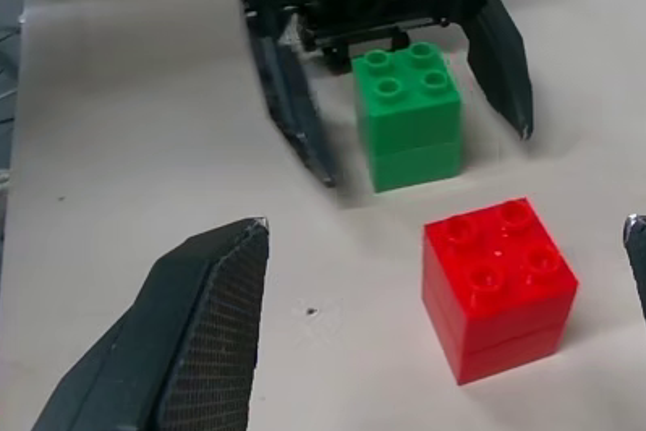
proximity winner the green cube located at column 407, row 96 vs the red cube located at column 501, row 285: the red cube
the green cube located at column 407, row 96 width (real): 0.03 m
